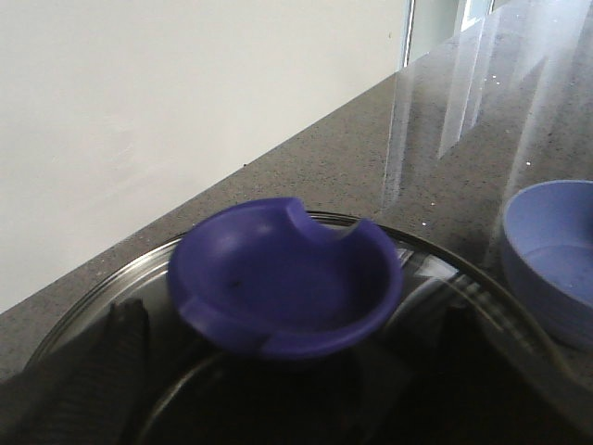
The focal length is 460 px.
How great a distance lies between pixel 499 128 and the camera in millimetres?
592

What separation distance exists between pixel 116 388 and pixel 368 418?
0.123 meters

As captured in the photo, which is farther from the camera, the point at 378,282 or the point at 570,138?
the point at 570,138

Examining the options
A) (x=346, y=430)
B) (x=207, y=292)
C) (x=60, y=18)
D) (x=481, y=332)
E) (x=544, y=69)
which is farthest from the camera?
(x=544, y=69)

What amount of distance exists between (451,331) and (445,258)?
92 mm

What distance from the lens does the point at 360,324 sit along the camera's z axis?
114 mm

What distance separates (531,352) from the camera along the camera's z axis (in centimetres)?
8.9

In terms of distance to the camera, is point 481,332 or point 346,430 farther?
point 346,430

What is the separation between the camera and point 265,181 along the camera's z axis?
1.629 ft

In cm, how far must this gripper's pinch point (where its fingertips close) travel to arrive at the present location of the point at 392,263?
3.4

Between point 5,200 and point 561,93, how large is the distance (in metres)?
0.705

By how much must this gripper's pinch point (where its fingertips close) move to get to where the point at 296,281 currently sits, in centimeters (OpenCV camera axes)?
(0.0, -0.9, 2.7)

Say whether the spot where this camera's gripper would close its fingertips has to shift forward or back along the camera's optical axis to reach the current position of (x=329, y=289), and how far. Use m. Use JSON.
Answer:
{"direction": "forward", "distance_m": 0.023}

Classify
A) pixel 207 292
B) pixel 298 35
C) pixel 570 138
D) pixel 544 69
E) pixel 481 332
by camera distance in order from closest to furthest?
pixel 481 332
pixel 207 292
pixel 298 35
pixel 570 138
pixel 544 69

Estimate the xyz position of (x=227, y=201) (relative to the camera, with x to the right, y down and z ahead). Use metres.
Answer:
(-0.071, -0.002, 0.467)

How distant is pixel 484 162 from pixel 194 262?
470 mm

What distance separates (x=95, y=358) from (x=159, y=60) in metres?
0.336

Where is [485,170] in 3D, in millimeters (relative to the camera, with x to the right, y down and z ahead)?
(211, -38, 516)

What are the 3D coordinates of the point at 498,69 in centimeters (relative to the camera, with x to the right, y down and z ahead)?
(32.8, -21.9, 74.8)

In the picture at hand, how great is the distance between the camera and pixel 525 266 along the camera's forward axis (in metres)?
0.310

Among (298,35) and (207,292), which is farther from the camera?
(298,35)

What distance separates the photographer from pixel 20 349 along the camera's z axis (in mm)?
331

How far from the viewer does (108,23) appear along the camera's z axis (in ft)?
1.103

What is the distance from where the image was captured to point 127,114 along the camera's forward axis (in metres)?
0.376

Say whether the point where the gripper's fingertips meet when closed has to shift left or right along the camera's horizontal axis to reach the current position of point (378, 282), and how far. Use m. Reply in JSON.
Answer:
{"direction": "right", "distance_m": 0.023}

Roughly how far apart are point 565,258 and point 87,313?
362 mm

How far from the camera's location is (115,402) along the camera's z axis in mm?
98
